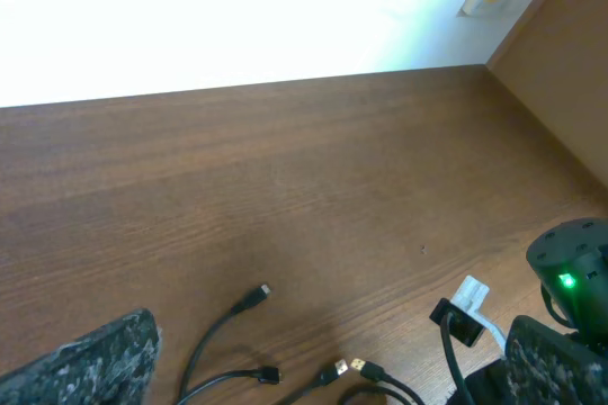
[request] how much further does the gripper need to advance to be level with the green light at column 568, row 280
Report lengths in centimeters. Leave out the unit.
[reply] 12.0
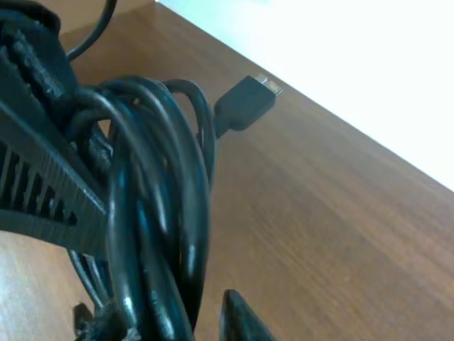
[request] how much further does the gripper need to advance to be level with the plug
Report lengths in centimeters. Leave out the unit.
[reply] 6.8
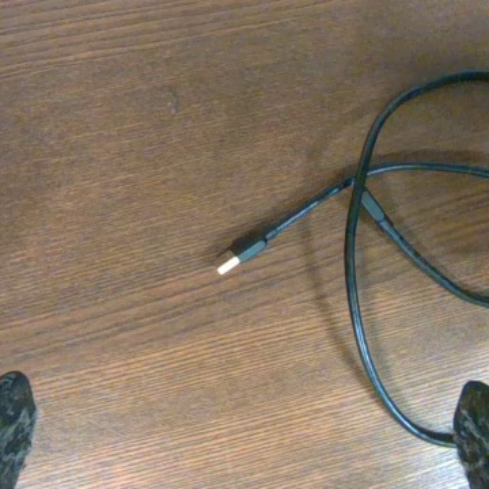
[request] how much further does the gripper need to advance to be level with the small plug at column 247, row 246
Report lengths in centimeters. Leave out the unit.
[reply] 15.8
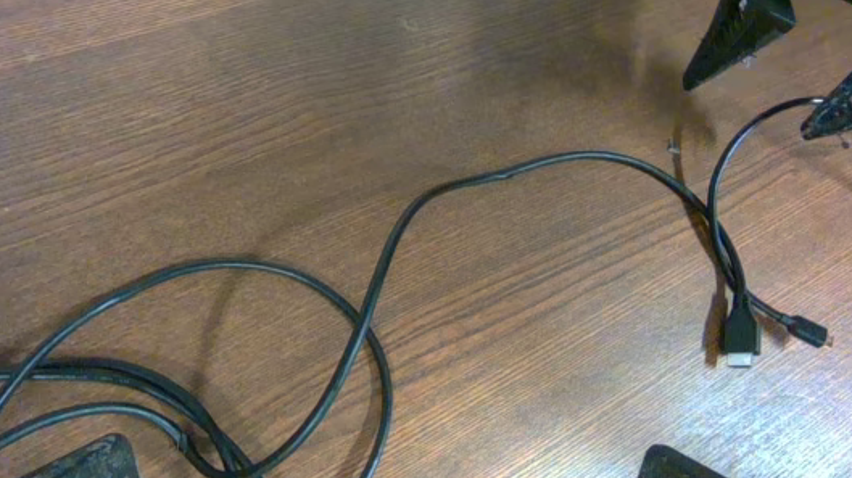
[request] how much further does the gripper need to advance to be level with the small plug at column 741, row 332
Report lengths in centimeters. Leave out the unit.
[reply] 22.5
